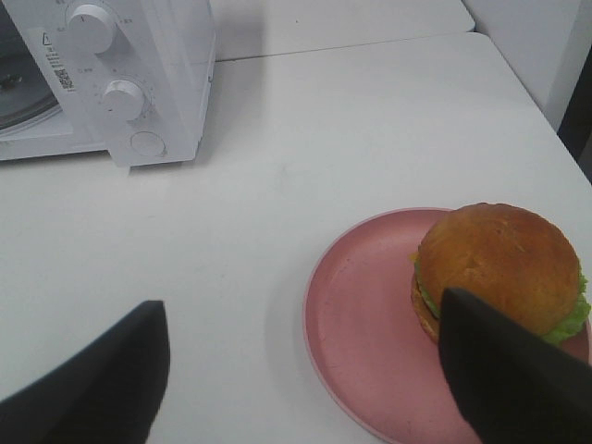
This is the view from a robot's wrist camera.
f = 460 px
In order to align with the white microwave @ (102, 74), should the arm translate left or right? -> left
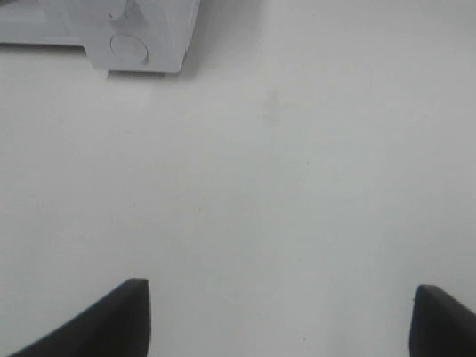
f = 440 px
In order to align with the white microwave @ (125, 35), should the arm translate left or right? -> left
